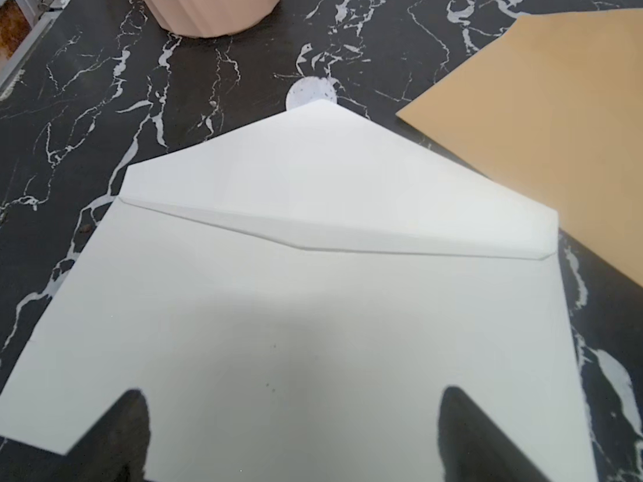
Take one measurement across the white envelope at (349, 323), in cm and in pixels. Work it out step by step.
Physical size ≈ 21.9 cm
Opposite edges: (88, 245), (583, 393)
Apparent size = √((583 - 88)² + (393 - 245)²) = 517 px
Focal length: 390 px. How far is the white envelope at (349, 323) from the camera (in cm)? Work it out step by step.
Distance from the camera = focal length · physical size / apparent size = 390 · 21.9 / 517 = 16.5 cm
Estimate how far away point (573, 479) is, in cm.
12.8
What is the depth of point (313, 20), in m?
0.30
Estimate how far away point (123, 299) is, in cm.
17.8
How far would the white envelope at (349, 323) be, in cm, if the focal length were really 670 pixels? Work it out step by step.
Distance from the camera = focal length · physical size / apparent size = 670 · 21.9 / 517 = 28.4 cm
